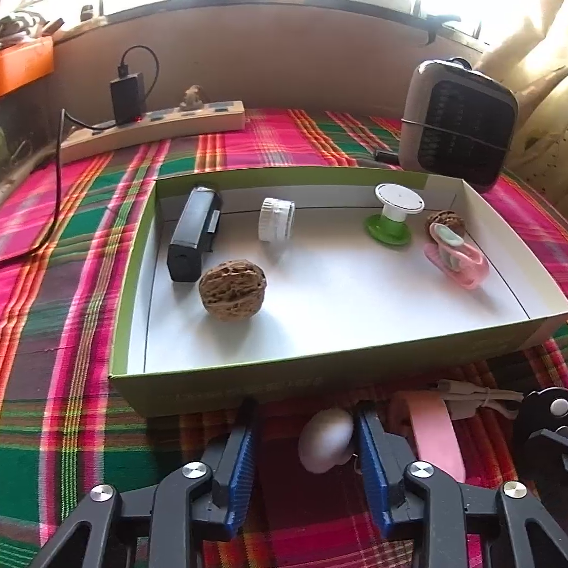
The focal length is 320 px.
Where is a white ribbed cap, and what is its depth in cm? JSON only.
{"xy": [277, 219], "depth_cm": 17.7}
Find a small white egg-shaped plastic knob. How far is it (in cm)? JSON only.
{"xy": [327, 446], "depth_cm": 10.4}
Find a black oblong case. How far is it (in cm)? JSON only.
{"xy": [194, 234], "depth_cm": 15.4}
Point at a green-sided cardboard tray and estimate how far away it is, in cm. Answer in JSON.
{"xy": [255, 386], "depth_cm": 11.4}
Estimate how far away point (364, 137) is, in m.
0.36
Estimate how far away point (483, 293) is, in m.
0.19
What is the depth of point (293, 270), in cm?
18.1
